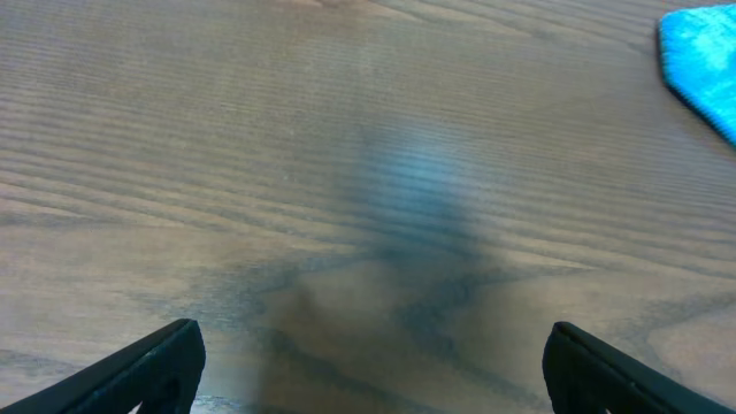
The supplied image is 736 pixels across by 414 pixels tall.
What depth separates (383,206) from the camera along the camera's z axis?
205 mm

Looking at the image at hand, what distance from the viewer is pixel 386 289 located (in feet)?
0.610

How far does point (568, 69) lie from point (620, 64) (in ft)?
0.149

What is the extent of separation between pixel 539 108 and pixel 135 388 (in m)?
0.259

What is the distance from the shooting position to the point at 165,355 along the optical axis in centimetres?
7.9

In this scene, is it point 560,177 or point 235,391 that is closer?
point 235,391

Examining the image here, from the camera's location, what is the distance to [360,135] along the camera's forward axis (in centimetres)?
22.3

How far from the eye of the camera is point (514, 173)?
0.737 feet

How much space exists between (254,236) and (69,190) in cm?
9.8

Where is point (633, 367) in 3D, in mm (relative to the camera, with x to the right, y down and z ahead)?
(48, 29, 68)

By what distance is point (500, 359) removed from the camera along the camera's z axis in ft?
0.583

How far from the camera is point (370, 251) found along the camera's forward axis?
0.193 metres

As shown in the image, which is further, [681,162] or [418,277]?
[681,162]

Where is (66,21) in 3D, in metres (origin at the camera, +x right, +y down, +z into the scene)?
(-0.194, -0.119, 0.235)

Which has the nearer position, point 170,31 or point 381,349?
point 381,349

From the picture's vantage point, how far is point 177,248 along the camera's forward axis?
18.2 centimetres

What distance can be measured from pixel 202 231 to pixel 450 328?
132mm

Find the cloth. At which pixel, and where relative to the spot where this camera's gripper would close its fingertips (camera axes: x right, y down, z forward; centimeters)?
(704,60), offset (25.1, -14.5, 18.3)
